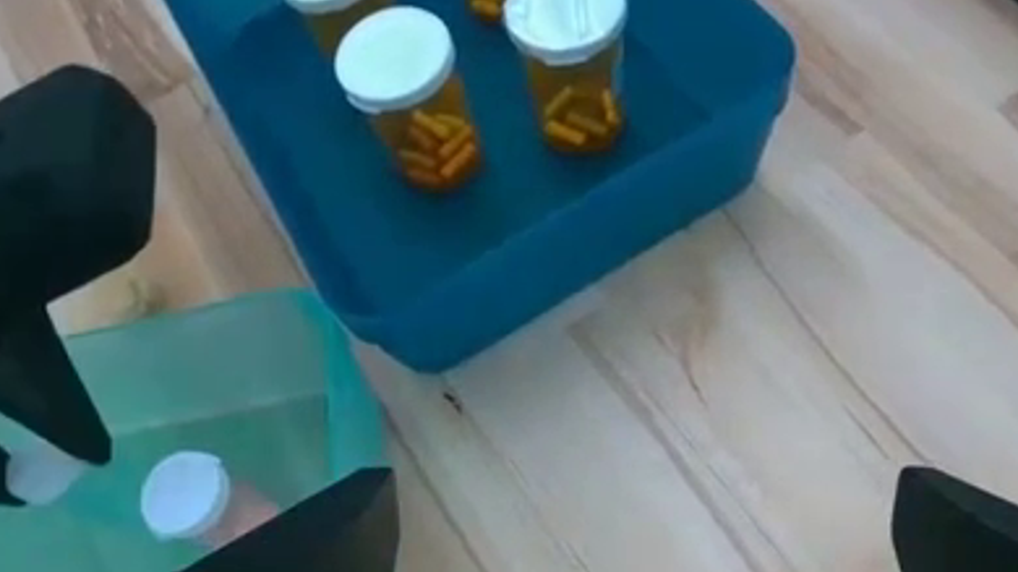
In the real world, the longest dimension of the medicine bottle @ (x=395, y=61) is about 2.9 inches.
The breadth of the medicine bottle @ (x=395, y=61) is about 1.5 inches.
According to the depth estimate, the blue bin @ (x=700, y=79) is 14.2 inches from the camera.
